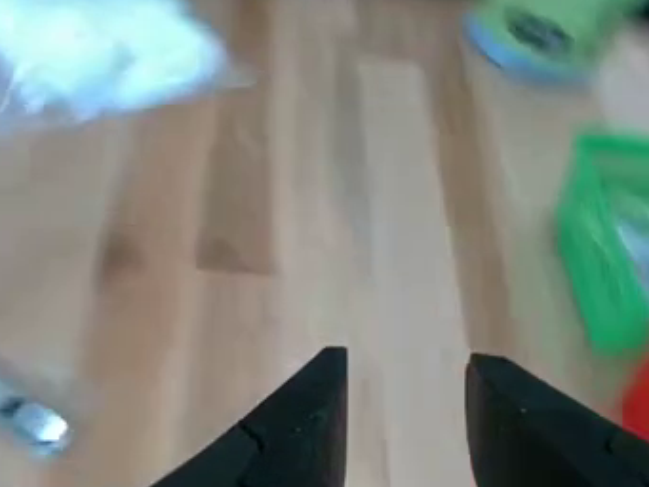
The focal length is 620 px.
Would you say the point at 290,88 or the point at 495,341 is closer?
the point at 495,341

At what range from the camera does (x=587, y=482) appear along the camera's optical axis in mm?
61

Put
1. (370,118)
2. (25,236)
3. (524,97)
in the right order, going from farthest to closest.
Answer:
(524,97), (370,118), (25,236)

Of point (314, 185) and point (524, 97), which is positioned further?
point (524, 97)

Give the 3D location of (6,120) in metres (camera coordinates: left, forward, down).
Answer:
(0.165, 0.329, -0.064)

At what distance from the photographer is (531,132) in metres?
0.403

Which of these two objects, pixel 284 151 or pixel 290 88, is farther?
pixel 290 88

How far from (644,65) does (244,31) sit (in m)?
0.312

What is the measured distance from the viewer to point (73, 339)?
10.31 inches

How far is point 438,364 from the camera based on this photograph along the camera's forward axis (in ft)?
0.936

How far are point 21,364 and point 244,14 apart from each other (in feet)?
0.900

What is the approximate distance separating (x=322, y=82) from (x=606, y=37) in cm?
19.3

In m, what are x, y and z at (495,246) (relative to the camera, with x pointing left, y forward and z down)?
(-0.094, 0.336, 0.002)

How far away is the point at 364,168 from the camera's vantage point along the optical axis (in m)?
0.355

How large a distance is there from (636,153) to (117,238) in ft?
0.885

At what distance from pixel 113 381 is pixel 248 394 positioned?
0.181ft

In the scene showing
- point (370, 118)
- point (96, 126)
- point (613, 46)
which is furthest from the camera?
point (613, 46)

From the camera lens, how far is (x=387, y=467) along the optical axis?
9.88 inches

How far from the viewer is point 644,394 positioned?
0.258m

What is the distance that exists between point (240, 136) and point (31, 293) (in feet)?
0.461

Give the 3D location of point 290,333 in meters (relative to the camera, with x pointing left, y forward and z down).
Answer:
(0.015, 0.282, 0.041)

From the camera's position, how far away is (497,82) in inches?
16.93

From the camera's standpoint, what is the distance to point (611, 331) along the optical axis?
286 millimetres
